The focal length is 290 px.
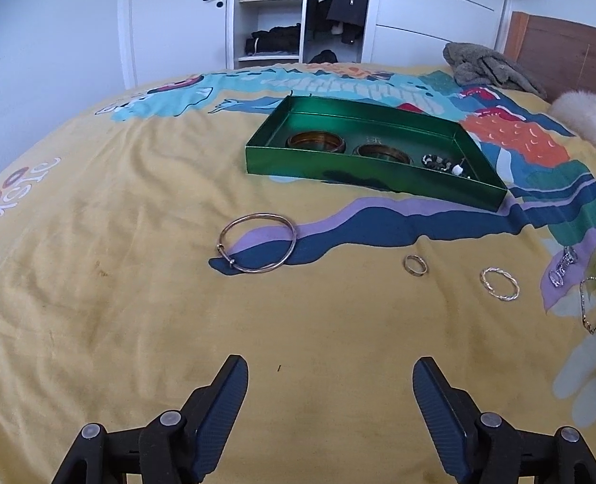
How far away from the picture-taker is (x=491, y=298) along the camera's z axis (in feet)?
0.645

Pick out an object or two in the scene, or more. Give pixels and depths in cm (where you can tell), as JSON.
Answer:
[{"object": "grey garment", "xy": [486, 69], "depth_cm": 64.4}, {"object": "gold bangle", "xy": [258, 242]}, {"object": "twisted bracelet", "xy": [499, 284]}, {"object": "wooden headboard", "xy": [587, 47]}, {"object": "wardrobe", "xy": [276, 9]}, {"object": "green box", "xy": [372, 181], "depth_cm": 30.5}]

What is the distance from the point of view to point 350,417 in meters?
0.139

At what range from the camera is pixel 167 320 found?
190 mm

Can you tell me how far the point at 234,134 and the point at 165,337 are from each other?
1.038 ft

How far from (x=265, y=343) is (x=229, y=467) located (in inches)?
3.20

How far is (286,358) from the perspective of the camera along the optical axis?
0.553ft

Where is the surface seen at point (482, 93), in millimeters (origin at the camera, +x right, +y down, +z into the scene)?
(491, -441, 629)

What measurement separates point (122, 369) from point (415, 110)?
0.584 metres

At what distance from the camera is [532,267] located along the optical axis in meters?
0.222

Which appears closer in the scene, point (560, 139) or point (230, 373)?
point (230, 373)

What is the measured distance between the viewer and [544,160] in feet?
1.165

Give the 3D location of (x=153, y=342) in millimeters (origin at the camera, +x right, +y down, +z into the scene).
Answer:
(-101, 65, 176)

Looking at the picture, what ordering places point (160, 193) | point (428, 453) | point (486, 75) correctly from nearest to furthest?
point (428, 453) → point (160, 193) → point (486, 75)

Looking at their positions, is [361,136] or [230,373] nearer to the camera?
[230,373]

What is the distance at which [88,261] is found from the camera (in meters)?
0.227

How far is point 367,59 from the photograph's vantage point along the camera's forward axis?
1.334 metres

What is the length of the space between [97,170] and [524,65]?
1560 mm
